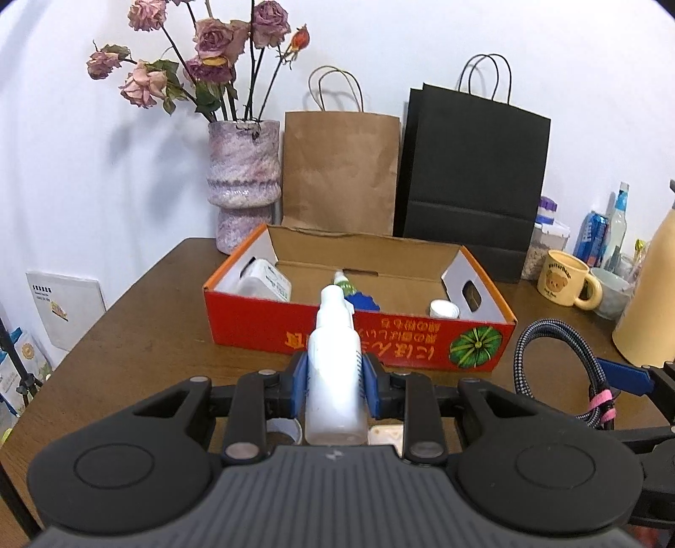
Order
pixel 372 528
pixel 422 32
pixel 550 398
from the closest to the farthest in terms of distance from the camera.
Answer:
pixel 372 528
pixel 550 398
pixel 422 32

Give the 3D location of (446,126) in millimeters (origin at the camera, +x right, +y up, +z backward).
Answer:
(181, 254, -450)

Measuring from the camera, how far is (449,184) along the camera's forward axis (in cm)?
49.1

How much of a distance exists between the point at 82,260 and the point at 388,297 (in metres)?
0.853

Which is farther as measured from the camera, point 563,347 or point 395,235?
point 395,235

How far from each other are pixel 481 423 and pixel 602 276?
2.201 feet

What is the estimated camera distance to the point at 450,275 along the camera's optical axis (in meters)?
0.500

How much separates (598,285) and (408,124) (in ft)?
1.529

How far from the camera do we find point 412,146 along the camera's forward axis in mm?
483

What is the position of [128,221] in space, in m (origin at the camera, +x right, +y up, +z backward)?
(-0.513, 0.149, -0.647)

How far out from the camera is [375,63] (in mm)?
492

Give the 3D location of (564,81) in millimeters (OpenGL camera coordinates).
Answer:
(517, 451, -459)

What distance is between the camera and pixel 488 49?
454 millimetres

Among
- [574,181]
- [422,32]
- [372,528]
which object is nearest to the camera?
[372,528]

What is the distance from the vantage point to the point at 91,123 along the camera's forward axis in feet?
1.720

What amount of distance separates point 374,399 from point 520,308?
0.472 metres

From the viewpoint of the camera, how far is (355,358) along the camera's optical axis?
0.476ft

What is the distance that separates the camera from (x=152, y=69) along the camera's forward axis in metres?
0.328

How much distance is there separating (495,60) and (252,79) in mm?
481

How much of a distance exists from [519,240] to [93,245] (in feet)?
3.368

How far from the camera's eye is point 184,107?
0.531 metres

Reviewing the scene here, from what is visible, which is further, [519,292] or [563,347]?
[519,292]

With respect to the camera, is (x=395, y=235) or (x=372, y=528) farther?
(x=395, y=235)
